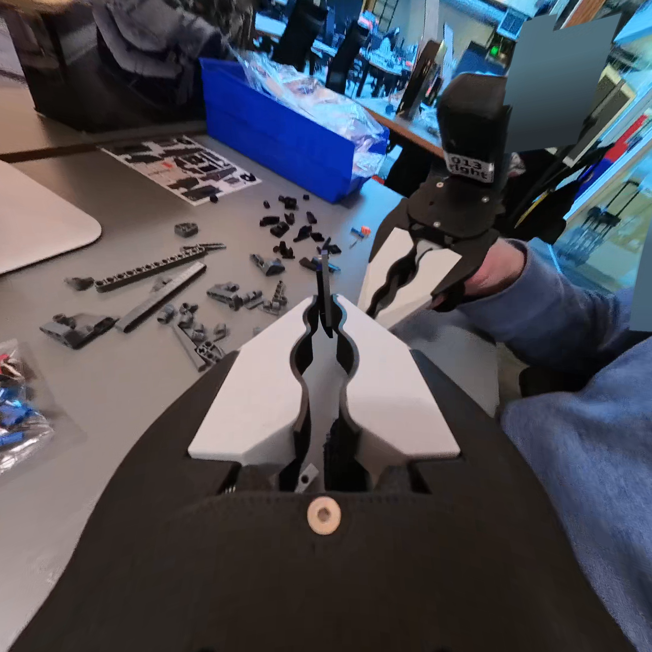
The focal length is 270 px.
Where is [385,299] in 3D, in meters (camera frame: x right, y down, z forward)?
(0.055, -0.025, 0.255)

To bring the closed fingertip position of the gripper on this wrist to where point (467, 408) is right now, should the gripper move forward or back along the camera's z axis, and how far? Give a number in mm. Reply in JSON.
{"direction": "back", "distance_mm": 78}

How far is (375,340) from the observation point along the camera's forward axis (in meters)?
0.10

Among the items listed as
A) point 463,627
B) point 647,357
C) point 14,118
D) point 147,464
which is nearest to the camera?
point 463,627

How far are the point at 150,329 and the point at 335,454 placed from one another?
0.579 ft

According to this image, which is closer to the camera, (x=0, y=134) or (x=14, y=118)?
(x=0, y=134)

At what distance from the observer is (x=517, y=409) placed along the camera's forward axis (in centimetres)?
26.4

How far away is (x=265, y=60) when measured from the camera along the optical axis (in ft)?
1.63

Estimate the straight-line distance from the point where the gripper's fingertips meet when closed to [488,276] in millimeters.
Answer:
200

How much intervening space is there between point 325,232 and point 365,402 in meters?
0.38

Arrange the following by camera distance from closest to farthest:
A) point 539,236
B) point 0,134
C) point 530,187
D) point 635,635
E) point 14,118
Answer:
1. point 635,635
2. point 0,134
3. point 14,118
4. point 530,187
5. point 539,236

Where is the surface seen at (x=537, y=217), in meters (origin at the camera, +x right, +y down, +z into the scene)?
(1.357, -0.693, 1.753)

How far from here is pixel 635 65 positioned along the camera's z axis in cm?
383.2

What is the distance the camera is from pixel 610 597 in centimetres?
14.6

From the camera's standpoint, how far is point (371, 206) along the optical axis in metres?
0.54

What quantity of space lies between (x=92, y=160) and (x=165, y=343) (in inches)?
11.62

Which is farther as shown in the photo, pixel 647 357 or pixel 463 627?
pixel 647 357

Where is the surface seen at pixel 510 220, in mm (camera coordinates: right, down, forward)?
(1086, -619, 1610)

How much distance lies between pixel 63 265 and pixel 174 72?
0.40 meters

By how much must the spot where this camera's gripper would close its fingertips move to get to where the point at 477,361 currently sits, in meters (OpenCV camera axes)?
(0.186, 0.059, 0.184)

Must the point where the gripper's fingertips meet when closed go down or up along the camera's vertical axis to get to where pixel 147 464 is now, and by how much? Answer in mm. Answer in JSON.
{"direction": "down", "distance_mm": 46}

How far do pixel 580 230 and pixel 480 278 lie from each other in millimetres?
4313

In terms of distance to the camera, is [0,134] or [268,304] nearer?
[268,304]

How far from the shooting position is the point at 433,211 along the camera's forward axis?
0.23 metres

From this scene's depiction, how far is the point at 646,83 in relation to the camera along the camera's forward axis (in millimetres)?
3408

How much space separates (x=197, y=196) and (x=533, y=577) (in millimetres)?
434

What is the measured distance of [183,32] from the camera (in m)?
0.41
